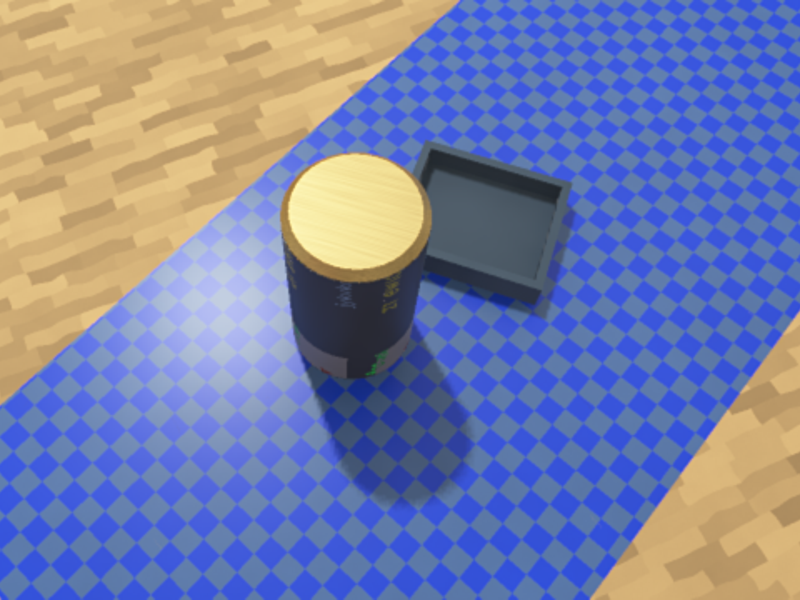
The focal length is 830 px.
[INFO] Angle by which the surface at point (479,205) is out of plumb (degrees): 90
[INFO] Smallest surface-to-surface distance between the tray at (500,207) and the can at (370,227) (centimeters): 1.5
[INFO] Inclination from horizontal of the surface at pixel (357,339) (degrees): 90
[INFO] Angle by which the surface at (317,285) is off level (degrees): 90
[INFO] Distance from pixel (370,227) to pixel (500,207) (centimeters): 16.7
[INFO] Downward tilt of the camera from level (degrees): 64
